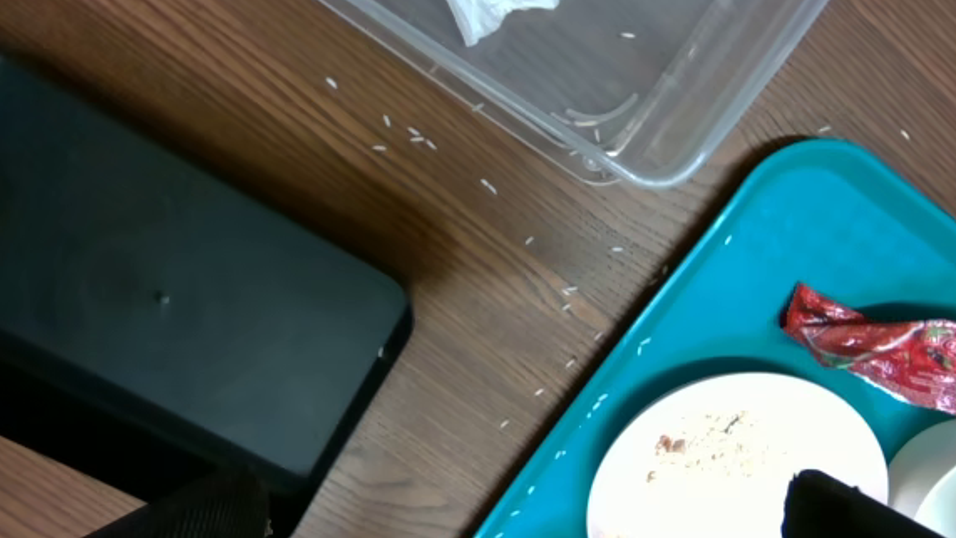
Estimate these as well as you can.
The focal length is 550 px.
Input: Which way must the camera pan, right or left, for the red foil wrapper to arrive at the middle of the frame?
Output: Right.
Input: If someone accidentally deleted half the image and the red foil wrapper survived, which half went, left or right?
Output: Left.
